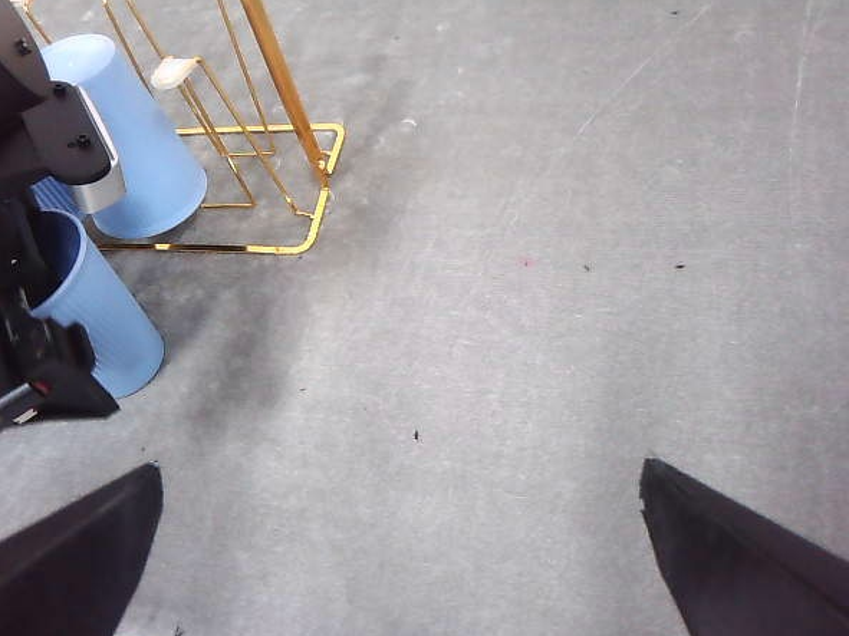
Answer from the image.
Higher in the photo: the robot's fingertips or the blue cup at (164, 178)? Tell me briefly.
The blue cup at (164, 178) is higher in the photo.
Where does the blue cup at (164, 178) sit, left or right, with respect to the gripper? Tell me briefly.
Pretty sure it's left.
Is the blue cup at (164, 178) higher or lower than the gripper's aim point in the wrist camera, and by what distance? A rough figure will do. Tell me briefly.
That's 1 cm up, gripper frame.
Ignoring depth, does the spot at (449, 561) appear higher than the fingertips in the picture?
No.
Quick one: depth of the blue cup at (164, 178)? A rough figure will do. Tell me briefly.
42 cm or so.
